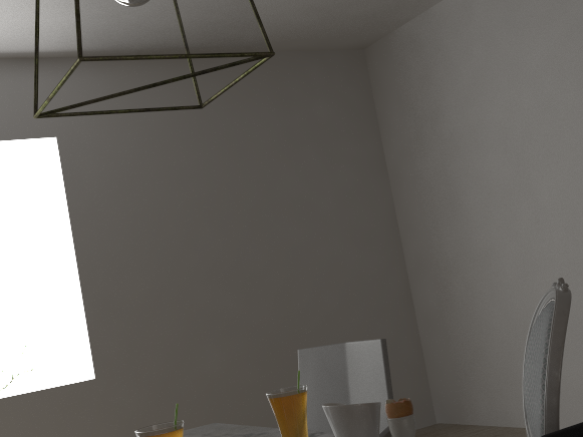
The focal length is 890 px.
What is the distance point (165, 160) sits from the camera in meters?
4.89

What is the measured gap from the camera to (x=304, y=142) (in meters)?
5.32

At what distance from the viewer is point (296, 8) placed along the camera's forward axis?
15.1 ft

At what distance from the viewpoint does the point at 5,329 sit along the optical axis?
187 inches

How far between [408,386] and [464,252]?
944 mm

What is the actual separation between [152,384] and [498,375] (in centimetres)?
187

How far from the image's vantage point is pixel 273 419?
194 inches

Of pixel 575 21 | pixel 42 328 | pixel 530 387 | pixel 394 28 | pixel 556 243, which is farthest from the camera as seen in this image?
pixel 394 28

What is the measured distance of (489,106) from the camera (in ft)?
15.3

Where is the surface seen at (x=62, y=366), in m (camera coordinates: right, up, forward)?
(-1.24, -0.80, 4.86)

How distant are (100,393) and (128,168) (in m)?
1.18

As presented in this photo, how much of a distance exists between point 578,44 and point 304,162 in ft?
5.91

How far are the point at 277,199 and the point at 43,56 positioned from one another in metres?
1.50

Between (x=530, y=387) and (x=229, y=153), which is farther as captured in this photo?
(x=229, y=153)

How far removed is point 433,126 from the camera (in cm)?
510

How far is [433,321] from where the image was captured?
532 centimetres

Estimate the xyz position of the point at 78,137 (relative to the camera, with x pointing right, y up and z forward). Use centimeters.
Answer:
(-111, 42, 470)

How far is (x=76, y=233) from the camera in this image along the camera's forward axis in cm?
460

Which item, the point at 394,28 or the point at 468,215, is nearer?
the point at 468,215

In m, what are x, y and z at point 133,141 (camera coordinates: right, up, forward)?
(-0.85, 0.41, 4.83)

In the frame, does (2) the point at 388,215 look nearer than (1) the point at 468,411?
No

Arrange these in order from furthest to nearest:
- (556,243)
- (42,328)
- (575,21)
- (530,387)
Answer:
(42,328) → (556,243) → (575,21) → (530,387)

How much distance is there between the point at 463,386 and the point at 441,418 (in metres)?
0.34
